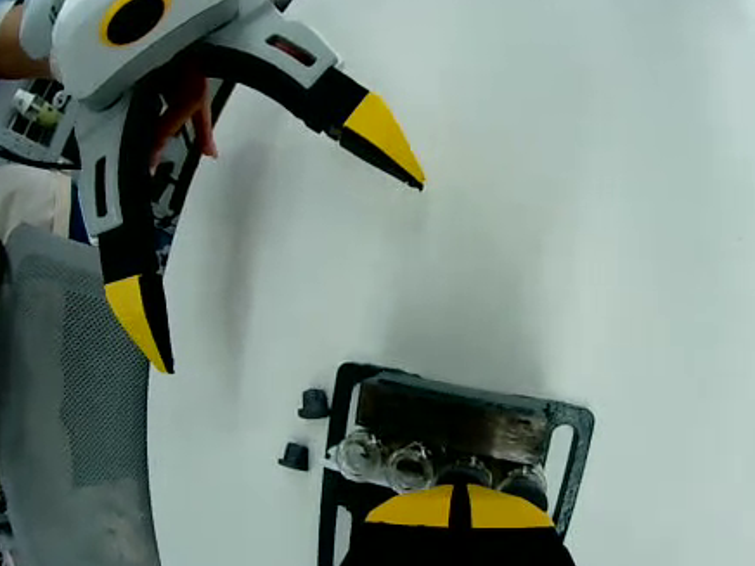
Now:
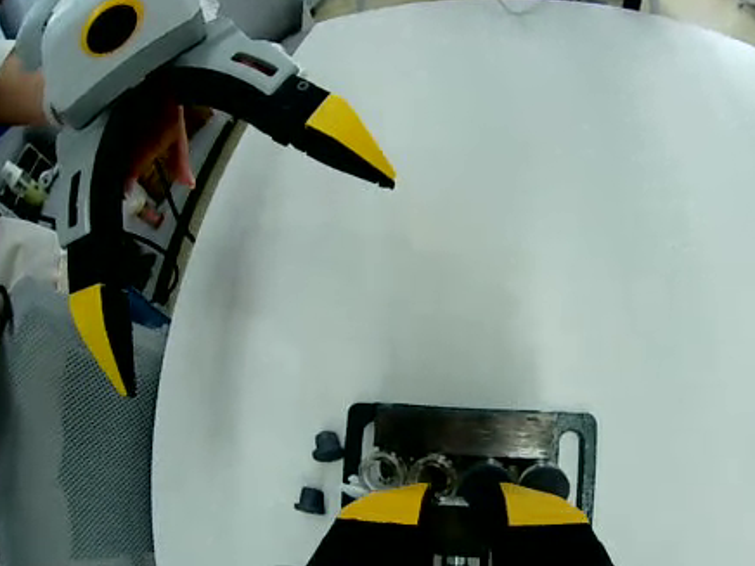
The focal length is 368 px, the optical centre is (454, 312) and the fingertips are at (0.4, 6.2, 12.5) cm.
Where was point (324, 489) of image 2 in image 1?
[309, 445]
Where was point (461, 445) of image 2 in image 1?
[446, 437]
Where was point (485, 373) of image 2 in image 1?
[491, 350]
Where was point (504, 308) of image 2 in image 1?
[521, 289]
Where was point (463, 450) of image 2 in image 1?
[446, 443]
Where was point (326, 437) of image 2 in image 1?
[313, 394]
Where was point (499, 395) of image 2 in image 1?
[502, 376]
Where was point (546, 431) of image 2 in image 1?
[536, 437]
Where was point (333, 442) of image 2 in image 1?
[320, 400]
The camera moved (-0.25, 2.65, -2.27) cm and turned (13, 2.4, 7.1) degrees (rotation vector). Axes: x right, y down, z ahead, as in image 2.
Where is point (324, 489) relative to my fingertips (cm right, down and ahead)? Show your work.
Match in image 1: (309, 445)
Lens distortion: large, but it has little effect on this depth
Corrected for the turn = (309, 445) rotated by (-13, -2.4, -7.1) degrees = (297, 575)
Shift in y = 575 - 489 = 86 px
Pixels from centre = 575 - 312 = 263 px
Depth = (focal length × move down - pixels from centre × move ahead) / shift = (368 × 2.65 - 263 × (-2.27)) / 86 = (975.2 - (-597.01)) / 86 = 1572.21 / 86 = 18.3 cm
Right of the camera ≈ -7.5 cm
Down from the camera ≈ 10.1 cm
Offset = (right, down, depth) - fingertips = (-7.5, 10.1, 18.3) - (0.4, 6.2, 12.5) = (-7.9, 3.9, 5.8) cm
Between the fingers? no
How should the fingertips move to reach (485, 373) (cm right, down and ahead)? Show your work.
Match in image 1: (491, 350)
Lens distortion: small
Corrected for the turn = (491, 350) rotated by (-13, -2.4, -7.1) degrees = (487, 433)
Shift in y = 433 - 373 = 60 px
Pixels from centre = 433 - 312 = 121 px
Depth = (focal length × move down - pixels from centre × move ahead) / shift = (368 × 2.65 - 121 × (-2.27)) / 60 = (975.2 - (-274.67)) / 60 = 1249.87 / 60 = 20.8 cm
Right of the camera = (x - centre x) × depth / focal length = (485 - 454) × 20.8 / 368 = 1.8 cm
Down from the camera = (y - centre y) × depth / focal length = (373 - 312) × 20.8 / 368 = 3.4 cm
Offset = (right, down, depth) - fingertips = (1.8, 3.4, 20.8) - (0.4, 6.2, 12.5) = (1.4, -2.8, 8.3) cm
Between the fingers? no
